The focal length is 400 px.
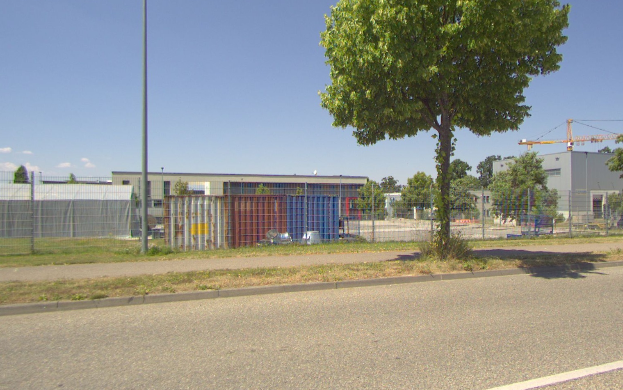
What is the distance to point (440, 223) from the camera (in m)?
8.44

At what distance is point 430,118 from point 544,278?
410 centimetres

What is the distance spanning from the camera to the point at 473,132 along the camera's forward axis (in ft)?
33.5

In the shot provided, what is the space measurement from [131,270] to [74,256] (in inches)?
112

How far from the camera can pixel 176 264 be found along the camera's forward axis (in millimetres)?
8790

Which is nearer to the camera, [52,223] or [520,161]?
[52,223]

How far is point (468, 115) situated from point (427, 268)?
3796mm

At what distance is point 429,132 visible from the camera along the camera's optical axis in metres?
8.57

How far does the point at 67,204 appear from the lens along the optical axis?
32.9 meters

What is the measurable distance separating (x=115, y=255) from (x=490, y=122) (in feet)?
32.0

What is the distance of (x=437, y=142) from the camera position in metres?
8.59

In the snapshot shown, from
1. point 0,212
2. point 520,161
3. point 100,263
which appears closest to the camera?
point 100,263

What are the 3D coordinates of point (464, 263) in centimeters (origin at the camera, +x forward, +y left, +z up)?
(777, -303, -130)

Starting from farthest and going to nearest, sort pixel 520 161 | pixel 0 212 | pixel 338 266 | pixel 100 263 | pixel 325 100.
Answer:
pixel 520 161
pixel 0 212
pixel 100 263
pixel 325 100
pixel 338 266

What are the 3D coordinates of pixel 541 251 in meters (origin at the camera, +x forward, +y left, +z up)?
(10.03, -5.97, -1.42)

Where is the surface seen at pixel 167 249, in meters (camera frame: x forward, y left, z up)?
(11.54, 3.94, -1.46)

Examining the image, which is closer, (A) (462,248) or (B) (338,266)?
(B) (338,266)

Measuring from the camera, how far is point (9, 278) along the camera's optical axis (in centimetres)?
711

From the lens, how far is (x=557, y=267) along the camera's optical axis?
824 centimetres

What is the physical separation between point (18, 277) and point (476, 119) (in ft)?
32.1

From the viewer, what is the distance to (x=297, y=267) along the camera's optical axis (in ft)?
25.8

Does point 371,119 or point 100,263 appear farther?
point 100,263

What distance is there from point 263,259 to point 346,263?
2366 mm
